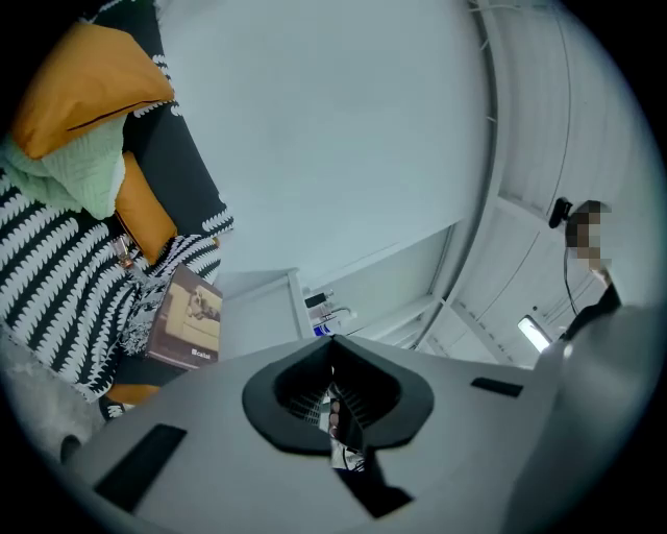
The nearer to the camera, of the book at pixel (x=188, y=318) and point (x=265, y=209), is the book at pixel (x=188, y=318).
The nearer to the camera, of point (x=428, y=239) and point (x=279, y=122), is point (x=279, y=122).
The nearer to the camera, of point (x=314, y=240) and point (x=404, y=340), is point (x=314, y=240).
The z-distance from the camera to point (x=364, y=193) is 792 millimetres.
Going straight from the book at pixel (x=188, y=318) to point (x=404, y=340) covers 3936 millimetres.
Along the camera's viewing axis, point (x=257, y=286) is 897 millimetres out.
